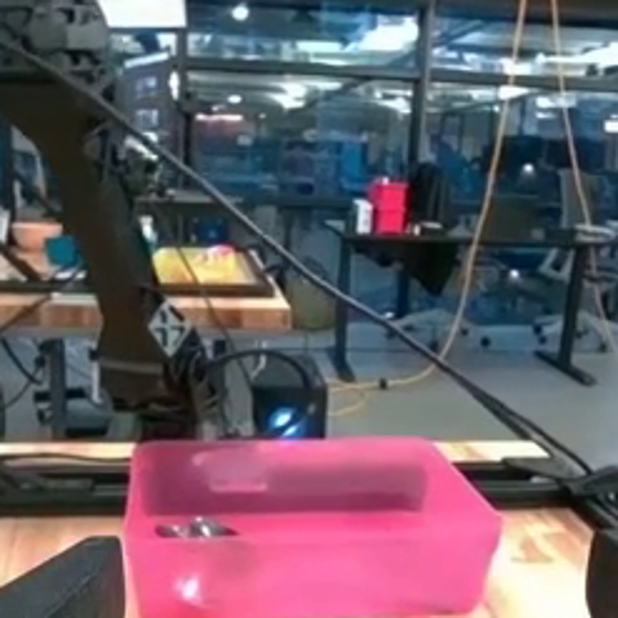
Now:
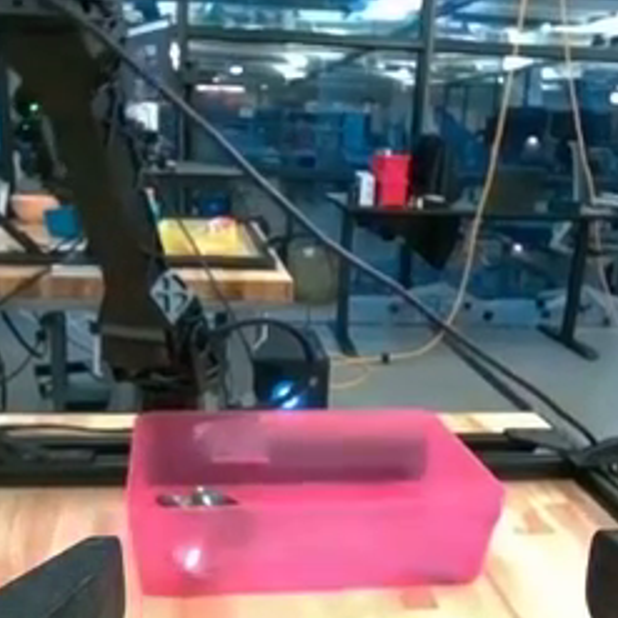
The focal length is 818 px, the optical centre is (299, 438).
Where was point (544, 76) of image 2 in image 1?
[539, 105]
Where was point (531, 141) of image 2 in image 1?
[527, 169]
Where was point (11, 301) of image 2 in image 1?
[10, 329]
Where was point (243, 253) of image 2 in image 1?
[242, 281]
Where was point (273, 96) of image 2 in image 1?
[272, 125]
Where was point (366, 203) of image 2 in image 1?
[363, 231]
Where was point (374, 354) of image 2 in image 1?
[371, 380]
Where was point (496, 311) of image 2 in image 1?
[493, 337]
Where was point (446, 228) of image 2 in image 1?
[444, 255]
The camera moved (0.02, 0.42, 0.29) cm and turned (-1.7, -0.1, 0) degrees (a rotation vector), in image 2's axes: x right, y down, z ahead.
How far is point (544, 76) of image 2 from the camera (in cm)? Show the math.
In image 1: (539, 105)
Lens distortion: small
Without the rotation = (539, 105) rotated by (1.7, 0.1, 0) degrees = (544, 76)
Disparity in x = 544 - 544 = 0 px, too small to triangulate
Depth by eye: about 428.4 cm
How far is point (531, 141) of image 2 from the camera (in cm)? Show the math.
In image 1: (527, 169)
Lens distortion: small
Without the rotation = (527, 169) rotated by (1.7, 0.1, 0) degrees = (531, 142)
Disparity in y = 142 - 141 = 1 px, too small to triangulate
Depth by eye: about 433.8 cm
